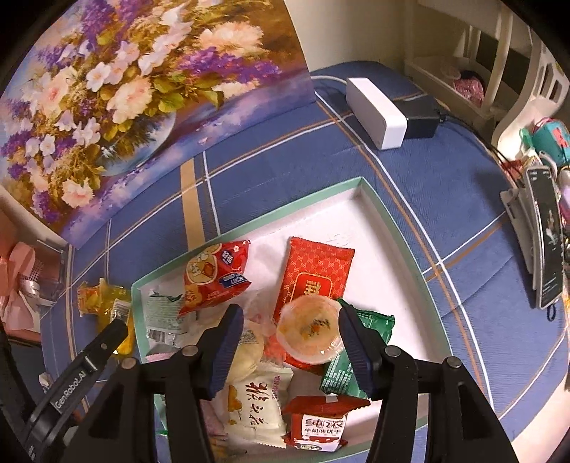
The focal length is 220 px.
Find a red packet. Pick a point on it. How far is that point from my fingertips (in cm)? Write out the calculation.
Where the fingertips would meet: pixel (290, 310), depth ≈ 12.9 cm
Red packet: pixel (315, 274), depth ≈ 19.2 cm
Ahead = object depth - fingertip depth = 19.2 - 12.9 = 6.3 cm
Right of the fingertips ≈ 2.3 cm
Down from the fingertips ≈ -1.5 cm
Distance = sqrt(ahead^2 + right^2 + down^2) = sqrt(6.3^2 + 2.3^2 + (-1.5)^2) = 6.9 cm
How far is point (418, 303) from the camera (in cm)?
16.6
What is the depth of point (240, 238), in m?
0.218
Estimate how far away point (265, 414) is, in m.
0.153
